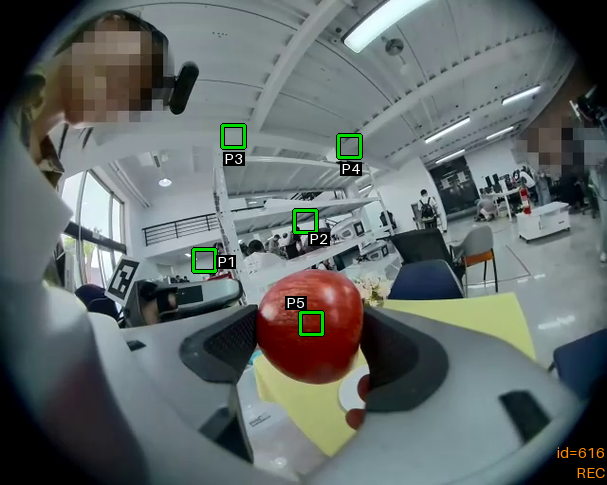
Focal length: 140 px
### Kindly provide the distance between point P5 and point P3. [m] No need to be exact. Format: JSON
{"result_m": 2.1}

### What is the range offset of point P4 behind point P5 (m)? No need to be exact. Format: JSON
{"result_m": 2.6}

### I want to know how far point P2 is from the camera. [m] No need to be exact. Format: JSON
{"result_m": 1.9}

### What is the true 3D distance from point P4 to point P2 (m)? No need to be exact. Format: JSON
{"result_m": 2.1}

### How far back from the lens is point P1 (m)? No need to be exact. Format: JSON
{"result_m": 6.9}

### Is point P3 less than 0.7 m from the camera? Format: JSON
{"result": false}

